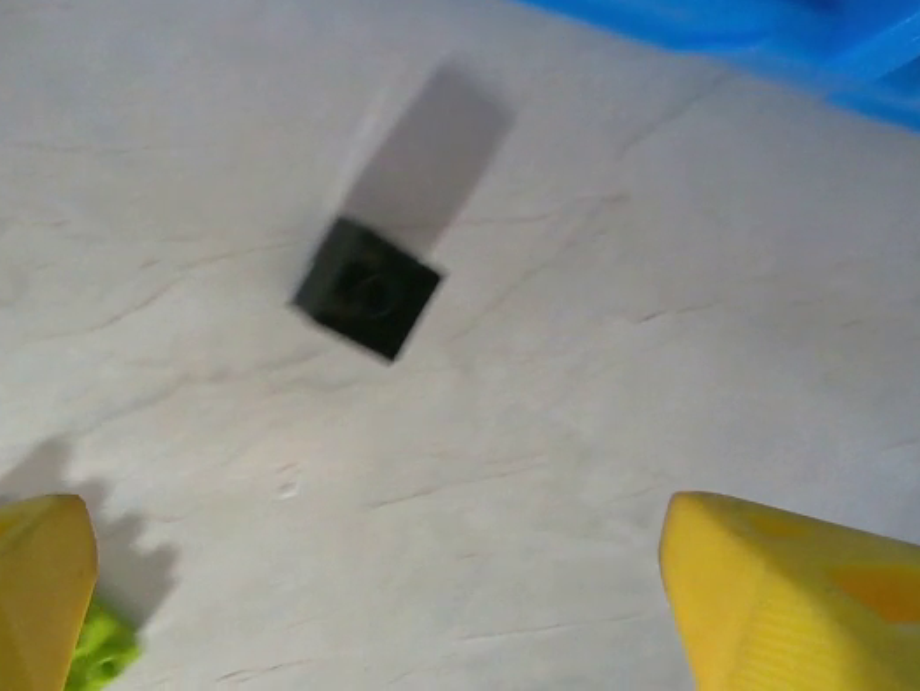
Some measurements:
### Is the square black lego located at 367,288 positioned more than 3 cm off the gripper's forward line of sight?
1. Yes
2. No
2

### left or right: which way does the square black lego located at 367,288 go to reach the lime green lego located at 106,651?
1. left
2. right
1

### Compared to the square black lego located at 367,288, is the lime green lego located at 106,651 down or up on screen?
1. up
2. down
2

